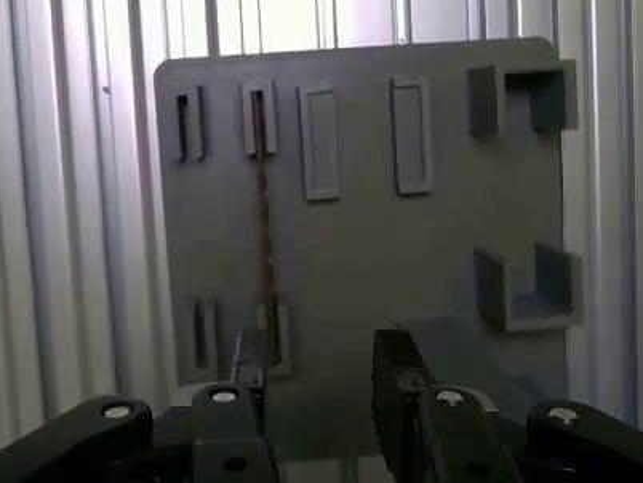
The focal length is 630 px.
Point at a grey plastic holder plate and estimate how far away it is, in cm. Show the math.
Location: (416, 197)
Edges: (170, 264), (560, 238)
Apparent size = sqrt((560 - 170)^2 + (264 - 238)^2) = 391 px
True size ≈ 20.4 cm
Depth = focal length * true size / apparent size = 630 * 20.4 / 391 = 32.9 cm
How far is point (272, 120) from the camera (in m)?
0.307
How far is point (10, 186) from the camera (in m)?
0.328
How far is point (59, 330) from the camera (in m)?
0.334
